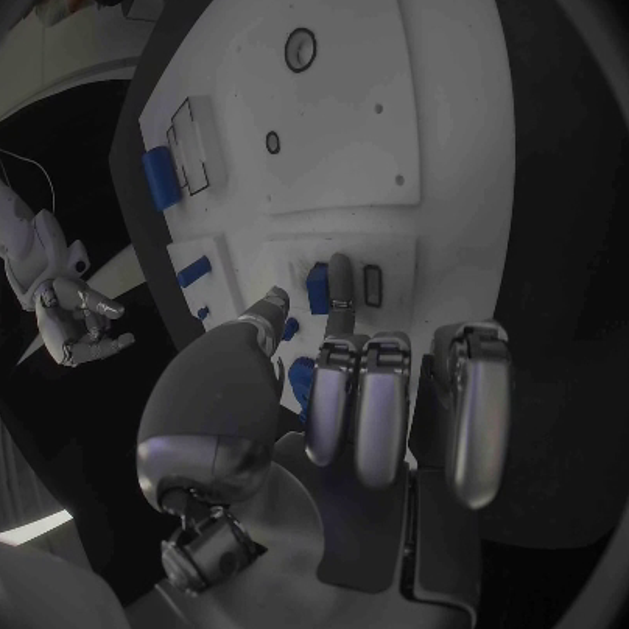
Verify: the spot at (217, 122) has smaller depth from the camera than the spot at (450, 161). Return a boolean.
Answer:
false
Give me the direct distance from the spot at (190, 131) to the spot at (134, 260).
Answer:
156.3 centimeters
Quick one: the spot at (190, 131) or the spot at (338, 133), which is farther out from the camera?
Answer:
the spot at (190, 131)
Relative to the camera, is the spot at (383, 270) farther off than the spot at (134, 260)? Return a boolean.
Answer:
false
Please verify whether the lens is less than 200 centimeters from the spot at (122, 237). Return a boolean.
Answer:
true
